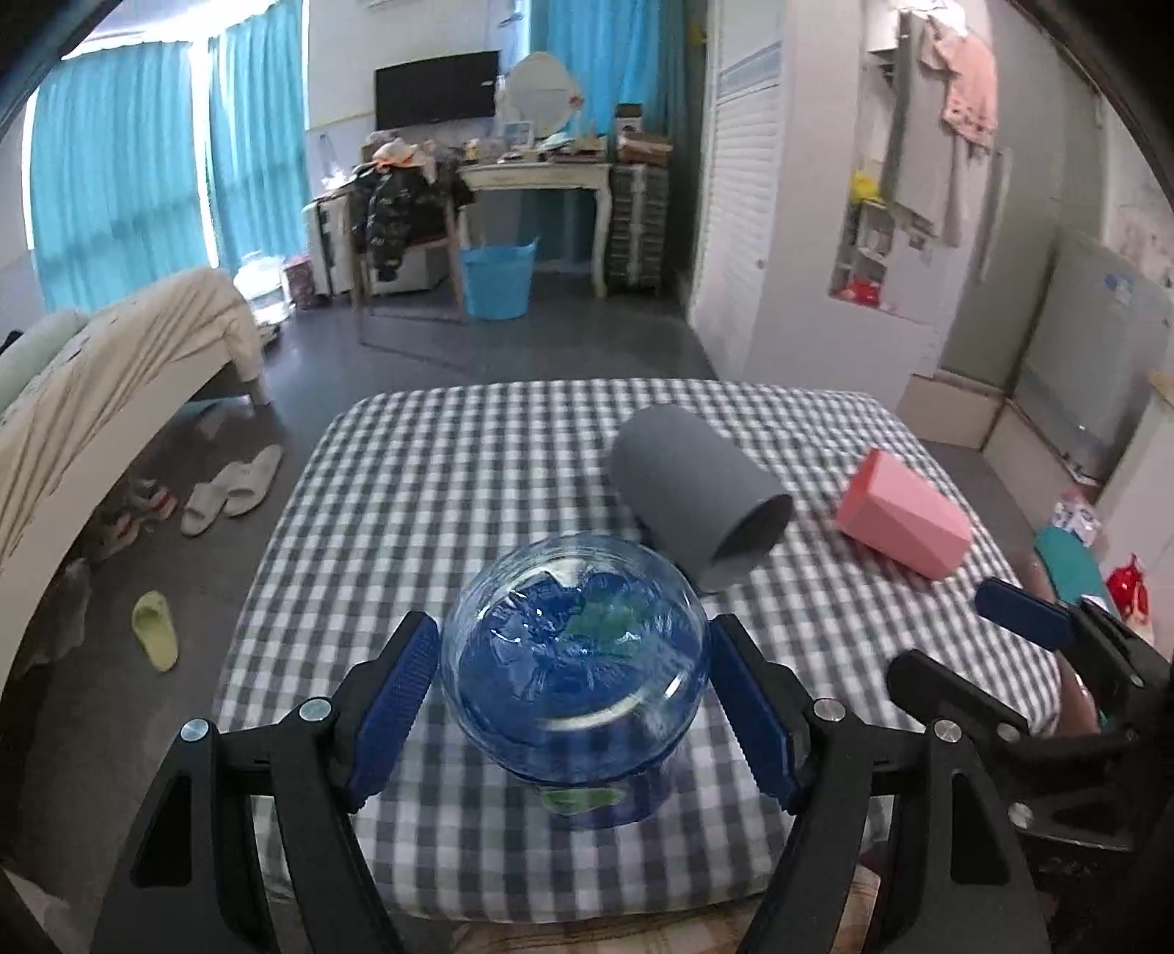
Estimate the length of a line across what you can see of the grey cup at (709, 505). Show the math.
Actual size: about 11.7 cm
Edge pixels: (627, 421), (763, 560)
Apparent size = sqrt((763 - 627)^2 + (560 - 421)^2) = 194 px
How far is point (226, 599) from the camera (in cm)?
78.8
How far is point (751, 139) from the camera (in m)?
0.95
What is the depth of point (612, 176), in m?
1.73
